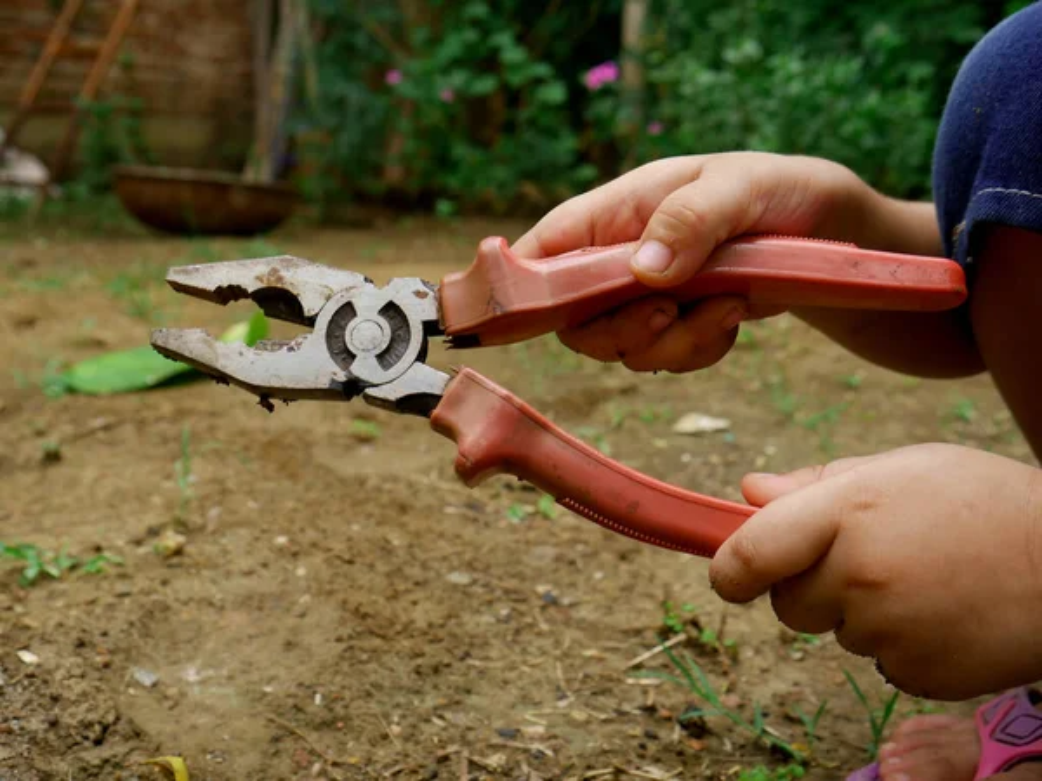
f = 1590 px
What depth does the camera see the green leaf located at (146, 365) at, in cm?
67.6

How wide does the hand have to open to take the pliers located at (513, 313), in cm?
6.1

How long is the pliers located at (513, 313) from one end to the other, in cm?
20.1

